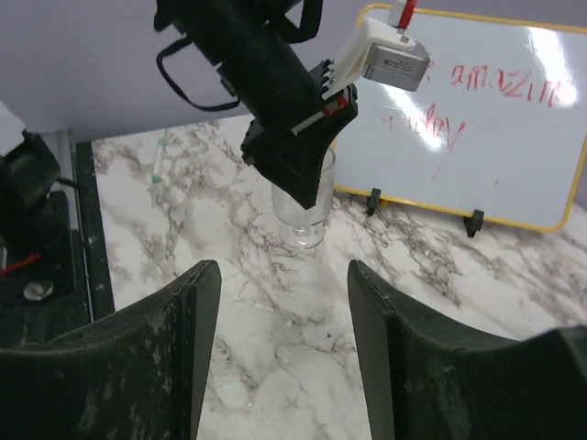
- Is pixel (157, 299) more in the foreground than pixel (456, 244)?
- Yep
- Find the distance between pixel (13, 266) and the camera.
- It's roughly 43.5 centimeters from the lens.
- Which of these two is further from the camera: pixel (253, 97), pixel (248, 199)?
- It would be pixel (248, 199).
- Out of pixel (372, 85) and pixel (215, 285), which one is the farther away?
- That's pixel (372, 85).
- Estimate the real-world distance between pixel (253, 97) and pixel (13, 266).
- That's roughly 38.4 centimeters.
